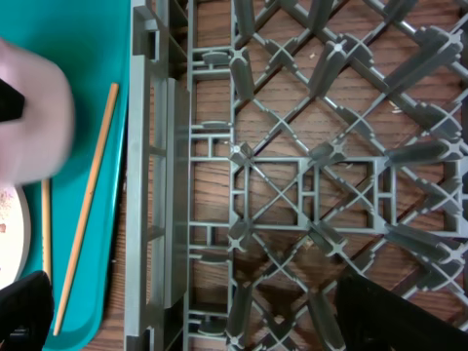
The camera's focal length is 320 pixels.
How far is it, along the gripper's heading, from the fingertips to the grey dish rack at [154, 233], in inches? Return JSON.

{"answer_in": 3.6}

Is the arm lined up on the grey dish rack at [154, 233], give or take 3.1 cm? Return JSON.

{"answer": false}

